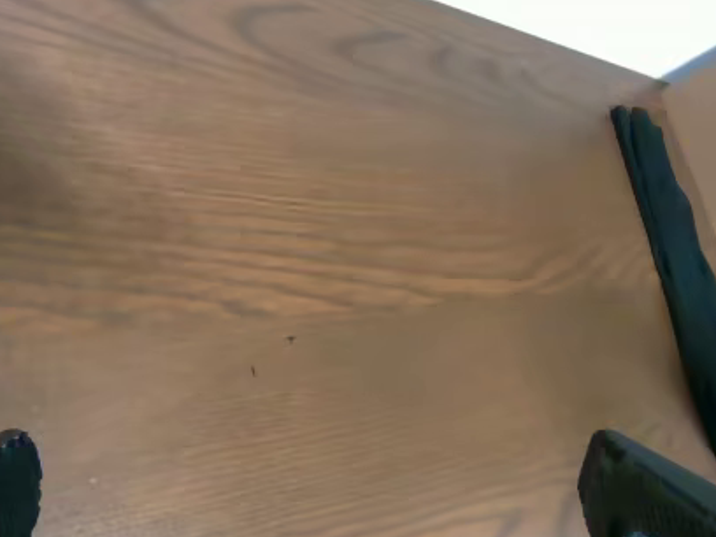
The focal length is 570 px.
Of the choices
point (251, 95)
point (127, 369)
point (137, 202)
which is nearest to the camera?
point (127, 369)

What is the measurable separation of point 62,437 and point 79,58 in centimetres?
24.6

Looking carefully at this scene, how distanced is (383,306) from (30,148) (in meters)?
0.277

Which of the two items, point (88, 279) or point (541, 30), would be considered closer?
point (88, 279)

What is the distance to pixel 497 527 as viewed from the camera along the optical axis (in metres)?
0.463

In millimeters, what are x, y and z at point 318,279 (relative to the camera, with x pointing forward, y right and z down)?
(430, -31, 8)

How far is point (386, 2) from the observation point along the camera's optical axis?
60.1 centimetres

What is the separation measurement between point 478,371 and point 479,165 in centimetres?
22.1

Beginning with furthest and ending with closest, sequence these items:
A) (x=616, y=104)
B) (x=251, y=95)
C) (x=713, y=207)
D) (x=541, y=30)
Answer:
(x=713, y=207)
(x=616, y=104)
(x=541, y=30)
(x=251, y=95)

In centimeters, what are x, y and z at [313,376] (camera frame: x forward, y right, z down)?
(40.1, -3.2, 7.6)

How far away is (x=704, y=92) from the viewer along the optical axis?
36.92 inches

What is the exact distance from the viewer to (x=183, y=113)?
1.320 ft

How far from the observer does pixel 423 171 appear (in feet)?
1.797

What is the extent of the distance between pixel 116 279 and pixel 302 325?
134mm

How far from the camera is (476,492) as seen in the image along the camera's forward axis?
0.460 m

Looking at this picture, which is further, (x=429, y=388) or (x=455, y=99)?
(x=455, y=99)

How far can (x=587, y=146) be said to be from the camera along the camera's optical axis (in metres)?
0.766

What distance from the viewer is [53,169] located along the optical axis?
0.331 meters

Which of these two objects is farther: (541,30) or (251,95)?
(541,30)

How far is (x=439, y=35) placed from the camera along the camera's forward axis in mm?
640

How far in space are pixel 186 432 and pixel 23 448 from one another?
26.1 cm

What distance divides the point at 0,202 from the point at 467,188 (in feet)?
1.366

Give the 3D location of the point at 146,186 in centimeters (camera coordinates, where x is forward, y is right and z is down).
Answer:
(36.6, -14.1, -5.4)
